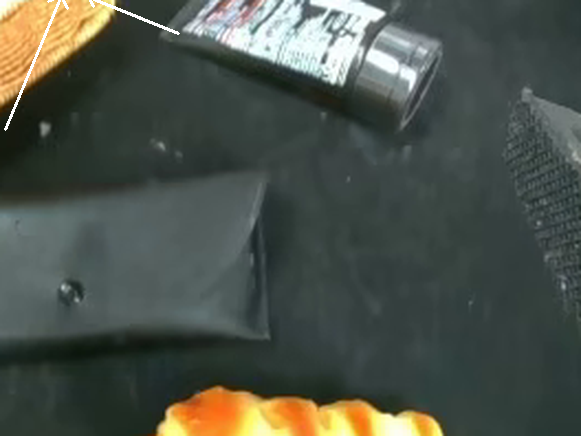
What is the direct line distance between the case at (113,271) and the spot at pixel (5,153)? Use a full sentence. The case at (113,271) and the spot at pixel (5,153) sit about 9.1 centimeters from each other.
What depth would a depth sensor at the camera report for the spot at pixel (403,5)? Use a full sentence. Measured from the camera, the spot at pixel (403,5) is 40.1 centimeters away.
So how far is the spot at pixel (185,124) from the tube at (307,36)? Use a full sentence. The vector from the spot at pixel (185,124) to the tube at (307,36) has a length of 7.2 centimeters.
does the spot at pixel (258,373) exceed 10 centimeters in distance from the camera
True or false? True.
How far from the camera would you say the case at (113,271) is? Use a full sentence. From the viewpoint of this photo, the case at (113,271) is 27.8 centimeters away.
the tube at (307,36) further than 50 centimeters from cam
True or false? False.
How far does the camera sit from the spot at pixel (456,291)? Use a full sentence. From the look of it, the spot at pixel (456,291) is 34.3 centimeters from the camera.
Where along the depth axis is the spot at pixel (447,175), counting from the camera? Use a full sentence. In this image, the depth of the spot at pixel (447,175) is roughly 36.5 centimeters.
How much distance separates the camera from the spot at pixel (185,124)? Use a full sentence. In this image, the depth of the spot at pixel (185,124) is roughly 34.4 centimeters.
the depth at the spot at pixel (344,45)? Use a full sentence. The range from the camera to the spot at pixel (344,45) is 33.3 centimeters.
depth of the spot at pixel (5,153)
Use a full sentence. The z-distance from the camera to the spot at pixel (5,153) is 31.9 centimeters.
